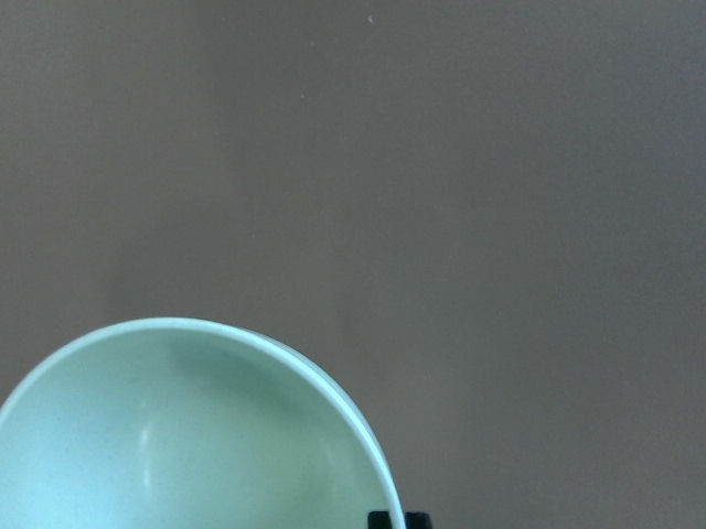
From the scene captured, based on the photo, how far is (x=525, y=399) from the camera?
213mm

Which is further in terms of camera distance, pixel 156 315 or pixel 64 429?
pixel 156 315

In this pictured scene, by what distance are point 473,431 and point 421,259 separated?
0.078 m

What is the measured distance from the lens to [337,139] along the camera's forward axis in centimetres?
22.4

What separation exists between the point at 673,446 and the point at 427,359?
100 millimetres

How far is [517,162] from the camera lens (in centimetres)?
20.4

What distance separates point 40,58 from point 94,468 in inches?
8.36

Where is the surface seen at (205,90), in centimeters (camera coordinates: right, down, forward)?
(-7.0, -8.1, 24.0)

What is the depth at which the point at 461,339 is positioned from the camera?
0.218 meters

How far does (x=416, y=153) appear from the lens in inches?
8.46

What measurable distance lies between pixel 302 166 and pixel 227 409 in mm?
109

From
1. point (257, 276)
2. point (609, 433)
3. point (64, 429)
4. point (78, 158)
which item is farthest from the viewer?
point (78, 158)

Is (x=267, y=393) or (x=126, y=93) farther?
(x=126, y=93)

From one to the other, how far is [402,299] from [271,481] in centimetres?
9.0

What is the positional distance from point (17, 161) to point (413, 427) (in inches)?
9.93

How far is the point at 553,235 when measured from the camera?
7.98 inches

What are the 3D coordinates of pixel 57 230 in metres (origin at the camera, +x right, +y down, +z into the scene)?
(-0.160, -0.017, 0.275)

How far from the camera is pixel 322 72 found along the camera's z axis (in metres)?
0.223

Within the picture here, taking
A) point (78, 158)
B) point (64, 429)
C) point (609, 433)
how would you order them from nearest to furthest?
point (64, 429)
point (609, 433)
point (78, 158)

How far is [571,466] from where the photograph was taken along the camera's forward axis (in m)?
0.210

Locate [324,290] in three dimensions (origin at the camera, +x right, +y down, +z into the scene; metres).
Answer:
(-0.014, 0.013, 0.234)

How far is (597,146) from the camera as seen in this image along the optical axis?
0.638 ft

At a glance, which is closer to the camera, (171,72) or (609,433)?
(609,433)
